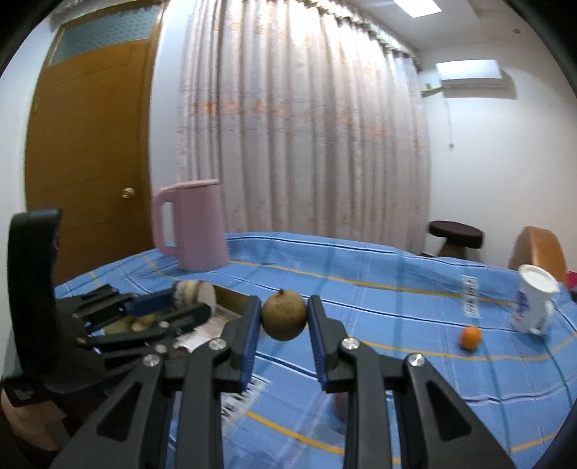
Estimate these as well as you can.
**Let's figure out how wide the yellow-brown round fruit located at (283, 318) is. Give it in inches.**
about 1.1 in

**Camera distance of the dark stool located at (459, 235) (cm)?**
about 148.0 cm

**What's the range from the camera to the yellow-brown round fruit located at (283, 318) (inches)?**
about 4.3 in

